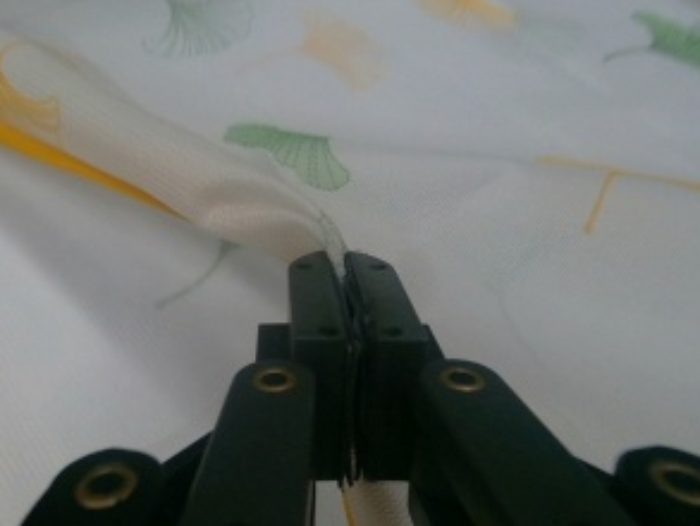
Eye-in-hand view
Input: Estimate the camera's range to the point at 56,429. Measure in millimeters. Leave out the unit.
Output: 126
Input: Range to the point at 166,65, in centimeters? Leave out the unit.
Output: 20.2
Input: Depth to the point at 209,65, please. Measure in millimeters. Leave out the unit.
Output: 207
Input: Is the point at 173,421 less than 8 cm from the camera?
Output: no
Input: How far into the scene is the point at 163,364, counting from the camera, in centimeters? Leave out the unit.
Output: 13.4
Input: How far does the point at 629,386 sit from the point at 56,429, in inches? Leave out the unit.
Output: 6.5
